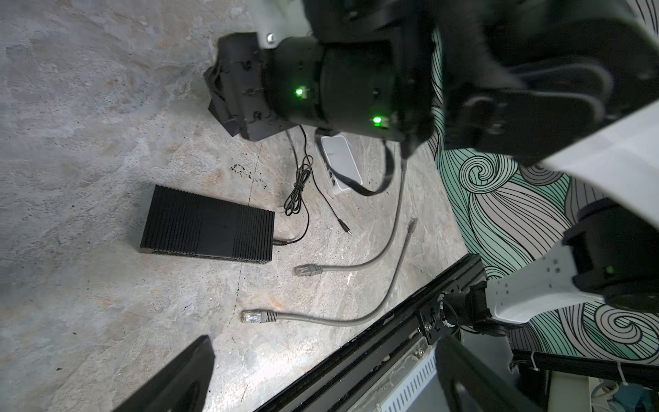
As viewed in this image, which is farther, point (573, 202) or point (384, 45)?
point (573, 202)

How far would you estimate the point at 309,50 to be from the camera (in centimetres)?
14.6

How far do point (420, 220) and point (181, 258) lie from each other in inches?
20.83

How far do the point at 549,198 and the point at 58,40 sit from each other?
3.182 ft

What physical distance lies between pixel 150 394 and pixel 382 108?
0.462 feet

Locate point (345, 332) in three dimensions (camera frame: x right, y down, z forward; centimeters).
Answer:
(3.4, 18.1, 37.1)

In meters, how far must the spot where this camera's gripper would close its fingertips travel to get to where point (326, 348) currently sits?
0.287

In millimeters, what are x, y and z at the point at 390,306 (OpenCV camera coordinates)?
(127, 170, 447)

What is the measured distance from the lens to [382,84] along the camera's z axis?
4.74 inches

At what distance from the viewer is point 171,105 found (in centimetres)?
30.9

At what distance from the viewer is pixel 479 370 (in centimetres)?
7.1

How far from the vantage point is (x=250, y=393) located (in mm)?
271

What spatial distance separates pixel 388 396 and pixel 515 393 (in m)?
0.403

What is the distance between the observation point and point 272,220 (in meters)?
0.321

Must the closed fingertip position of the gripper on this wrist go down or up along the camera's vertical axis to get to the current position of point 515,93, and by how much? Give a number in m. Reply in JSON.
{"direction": "up", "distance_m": 0.093}

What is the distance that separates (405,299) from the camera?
493 millimetres

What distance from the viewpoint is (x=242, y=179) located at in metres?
0.340

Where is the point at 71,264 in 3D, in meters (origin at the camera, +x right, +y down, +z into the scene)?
(-0.236, 0.045, 0.215)

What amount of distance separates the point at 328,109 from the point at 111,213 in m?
0.255

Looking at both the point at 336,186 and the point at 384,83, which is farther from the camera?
the point at 336,186

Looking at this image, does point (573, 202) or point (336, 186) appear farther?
point (573, 202)

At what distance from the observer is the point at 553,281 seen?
277 millimetres

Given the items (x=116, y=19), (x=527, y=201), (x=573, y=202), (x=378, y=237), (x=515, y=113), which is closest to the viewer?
(x=515, y=113)

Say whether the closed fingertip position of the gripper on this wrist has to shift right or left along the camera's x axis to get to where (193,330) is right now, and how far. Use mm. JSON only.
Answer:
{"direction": "left", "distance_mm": 144}

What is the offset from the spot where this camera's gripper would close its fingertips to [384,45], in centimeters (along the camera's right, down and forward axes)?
(3.1, -12.8, 2.1)

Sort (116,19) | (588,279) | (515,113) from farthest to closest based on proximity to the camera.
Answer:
(116,19) → (588,279) → (515,113)

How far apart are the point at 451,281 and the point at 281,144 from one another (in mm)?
525
